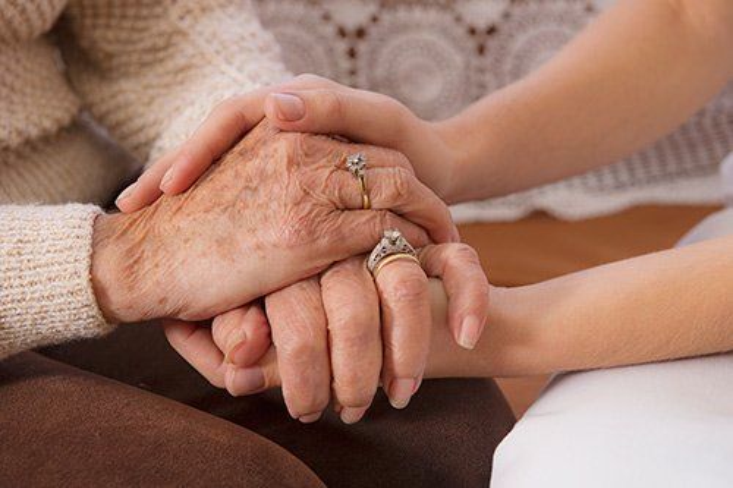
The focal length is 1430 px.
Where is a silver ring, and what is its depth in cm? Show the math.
Pixel: (390, 248)
Opposite edges: (367, 261), (406, 239)
Size in the image = √((406 - 367)² + (261 - 239)²) = 45 px
True size ≈ 1.8 cm
Distance = focal length × true size / size in the image = 1430 × 1.8 / 45 = 57.2 cm
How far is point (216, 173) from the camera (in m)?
0.58
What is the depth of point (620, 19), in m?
0.71
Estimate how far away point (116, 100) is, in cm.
72.0
